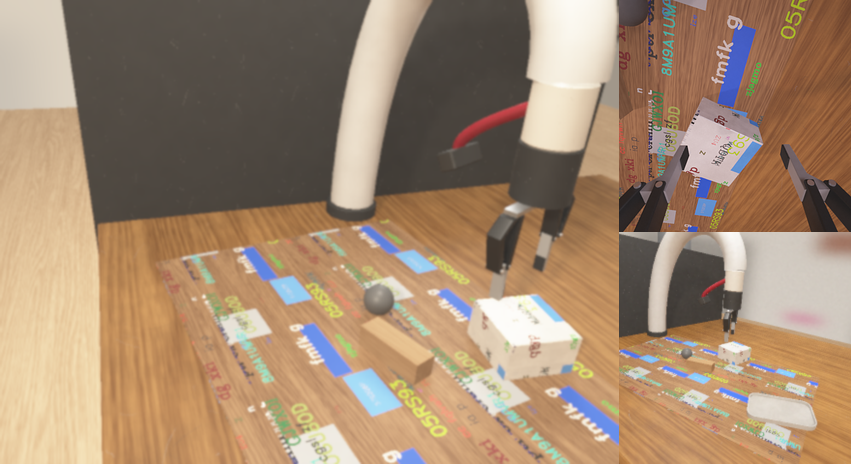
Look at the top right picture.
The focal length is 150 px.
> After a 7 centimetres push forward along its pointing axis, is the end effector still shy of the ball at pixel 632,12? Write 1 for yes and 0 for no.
0
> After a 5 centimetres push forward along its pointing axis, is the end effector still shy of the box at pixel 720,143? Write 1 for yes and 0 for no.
0
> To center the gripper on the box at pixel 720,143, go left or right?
Left
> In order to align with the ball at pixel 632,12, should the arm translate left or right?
Left
